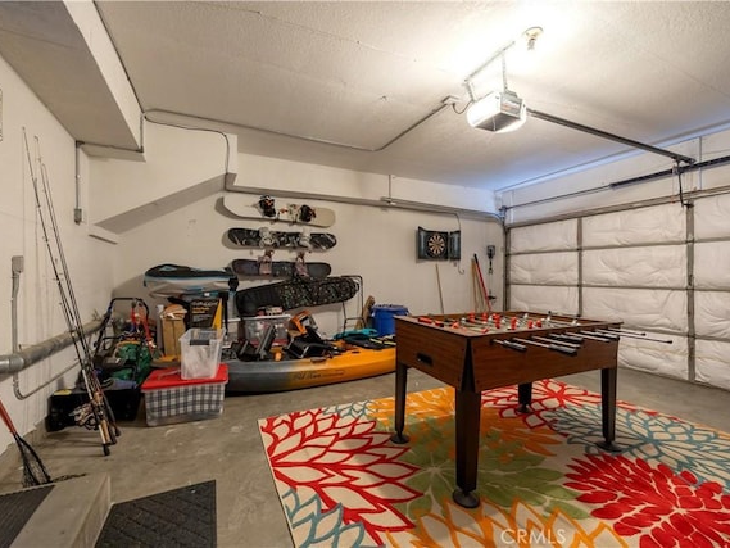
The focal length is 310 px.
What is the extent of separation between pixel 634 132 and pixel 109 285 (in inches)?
246

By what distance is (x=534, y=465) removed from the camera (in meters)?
1.94

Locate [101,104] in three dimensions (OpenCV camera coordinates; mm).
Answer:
(-1887, -1214, 2167)

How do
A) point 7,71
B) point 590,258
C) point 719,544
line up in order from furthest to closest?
1. point 590,258
2. point 7,71
3. point 719,544

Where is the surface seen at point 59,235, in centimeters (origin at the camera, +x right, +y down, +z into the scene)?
(-239, -30, 236)

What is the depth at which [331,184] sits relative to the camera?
179 inches

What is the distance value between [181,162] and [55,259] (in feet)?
4.85

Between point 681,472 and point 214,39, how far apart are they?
4.06m

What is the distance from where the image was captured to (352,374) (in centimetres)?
338

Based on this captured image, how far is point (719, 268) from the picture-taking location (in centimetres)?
338

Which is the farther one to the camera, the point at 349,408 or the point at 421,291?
the point at 421,291

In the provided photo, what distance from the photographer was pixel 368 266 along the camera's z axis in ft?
16.7

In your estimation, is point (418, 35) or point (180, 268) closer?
point (418, 35)

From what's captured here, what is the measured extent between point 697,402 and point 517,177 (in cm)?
371

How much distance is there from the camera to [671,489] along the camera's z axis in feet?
5.66

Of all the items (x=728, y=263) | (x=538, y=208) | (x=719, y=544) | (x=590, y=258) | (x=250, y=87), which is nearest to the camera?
(x=719, y=544)

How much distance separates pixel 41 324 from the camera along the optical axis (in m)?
2.10

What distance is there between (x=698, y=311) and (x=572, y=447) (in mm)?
2859

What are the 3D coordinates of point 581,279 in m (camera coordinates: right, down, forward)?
(3.28, 0.08, 4.64)

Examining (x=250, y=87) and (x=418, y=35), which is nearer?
(x=418, y=35)

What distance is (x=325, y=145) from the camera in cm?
378

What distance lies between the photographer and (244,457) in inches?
78.4

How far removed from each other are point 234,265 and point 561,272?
500 centimetres
